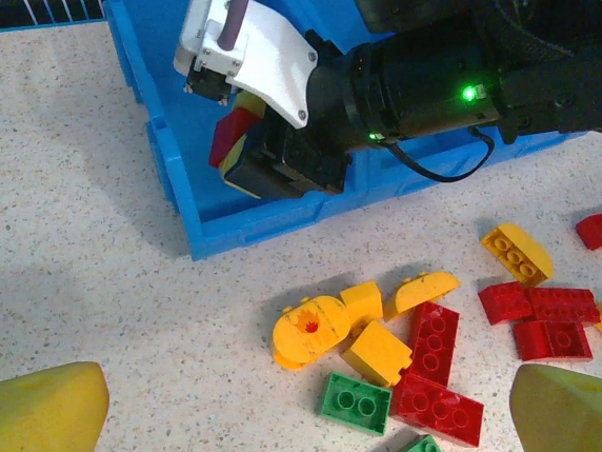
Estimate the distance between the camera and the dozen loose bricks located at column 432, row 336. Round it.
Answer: That's 13 inches.
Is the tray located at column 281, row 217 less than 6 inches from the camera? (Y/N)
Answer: N
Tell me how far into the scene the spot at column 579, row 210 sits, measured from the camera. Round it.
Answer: Maybe 17 inches.
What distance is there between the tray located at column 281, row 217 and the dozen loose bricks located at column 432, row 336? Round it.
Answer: Just about 6 inches.
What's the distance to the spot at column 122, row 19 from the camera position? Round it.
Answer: It's 13 inches away.
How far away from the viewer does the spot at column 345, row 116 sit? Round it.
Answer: It's 9 inches away.
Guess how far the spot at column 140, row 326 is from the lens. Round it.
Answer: Its depth is about 13 inches.
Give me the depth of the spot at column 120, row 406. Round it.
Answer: Approximately 11 inches.
